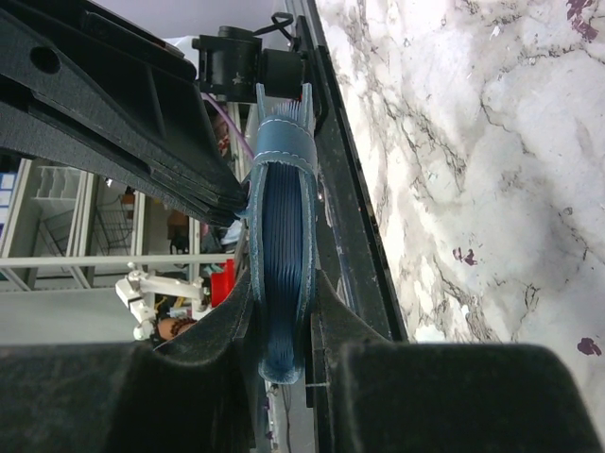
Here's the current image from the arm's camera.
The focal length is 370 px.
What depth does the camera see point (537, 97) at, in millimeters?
183 mm.
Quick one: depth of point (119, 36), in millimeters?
152 mm.
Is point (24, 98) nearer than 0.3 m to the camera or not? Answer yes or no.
Yes.
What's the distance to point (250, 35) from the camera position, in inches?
18.2 in.
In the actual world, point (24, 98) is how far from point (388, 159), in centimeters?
25.8 cm.
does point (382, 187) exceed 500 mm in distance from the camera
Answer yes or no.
No.
